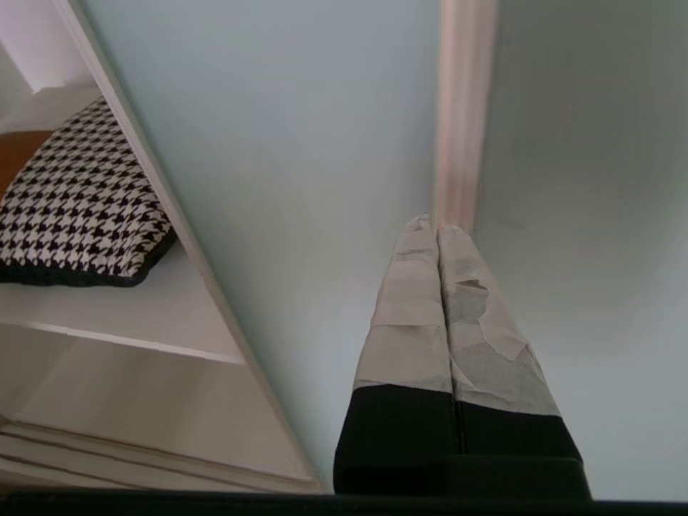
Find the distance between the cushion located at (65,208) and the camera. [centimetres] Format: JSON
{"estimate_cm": 58.0}
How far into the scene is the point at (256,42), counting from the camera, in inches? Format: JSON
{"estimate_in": 7.8}
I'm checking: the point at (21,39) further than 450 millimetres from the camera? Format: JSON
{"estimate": true}
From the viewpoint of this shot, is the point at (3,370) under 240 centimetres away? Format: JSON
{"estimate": true}
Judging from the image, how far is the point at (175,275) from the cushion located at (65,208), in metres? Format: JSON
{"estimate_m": 0.145}
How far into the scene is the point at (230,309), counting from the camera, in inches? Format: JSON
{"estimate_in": 14.3}
